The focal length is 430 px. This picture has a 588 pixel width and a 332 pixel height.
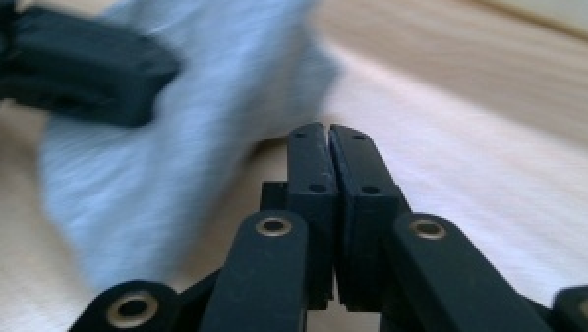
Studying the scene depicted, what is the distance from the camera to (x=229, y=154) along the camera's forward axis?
91 millimetres

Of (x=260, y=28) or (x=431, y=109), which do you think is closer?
(x=260, y=28)

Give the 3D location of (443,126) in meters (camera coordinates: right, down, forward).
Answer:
(0.045, -0.012, 0.129)

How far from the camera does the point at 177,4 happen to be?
10.7cm

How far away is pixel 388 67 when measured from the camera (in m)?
0.141

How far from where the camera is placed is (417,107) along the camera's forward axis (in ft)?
0.437

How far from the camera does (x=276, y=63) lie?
0.285ft

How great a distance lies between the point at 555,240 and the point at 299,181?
0.250ft

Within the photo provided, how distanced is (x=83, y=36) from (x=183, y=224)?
1.88 inches

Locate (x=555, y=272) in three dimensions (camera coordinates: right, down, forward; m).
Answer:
(0.065, 0.026, 0.107)

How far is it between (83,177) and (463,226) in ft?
0.332

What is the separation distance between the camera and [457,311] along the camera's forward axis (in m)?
0.052

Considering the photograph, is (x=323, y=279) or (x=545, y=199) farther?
(x=545, y=199)

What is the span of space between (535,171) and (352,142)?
0.064 meters

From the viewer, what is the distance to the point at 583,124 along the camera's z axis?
0.411ft

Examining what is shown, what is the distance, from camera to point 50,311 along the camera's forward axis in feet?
0.369

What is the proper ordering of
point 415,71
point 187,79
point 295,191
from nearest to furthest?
point 295,191 < point 187,79 < point 415,71

